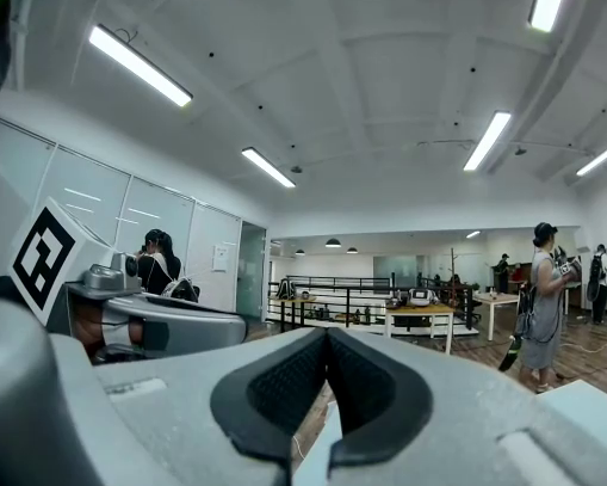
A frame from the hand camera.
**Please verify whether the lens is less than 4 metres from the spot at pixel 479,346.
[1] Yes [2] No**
1

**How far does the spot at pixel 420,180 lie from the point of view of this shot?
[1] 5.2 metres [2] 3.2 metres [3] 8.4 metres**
2

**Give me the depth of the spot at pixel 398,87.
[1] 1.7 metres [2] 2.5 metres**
1

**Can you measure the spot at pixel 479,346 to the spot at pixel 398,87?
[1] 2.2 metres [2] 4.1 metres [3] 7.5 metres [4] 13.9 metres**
2

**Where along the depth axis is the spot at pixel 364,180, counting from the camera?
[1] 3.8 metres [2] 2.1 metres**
1

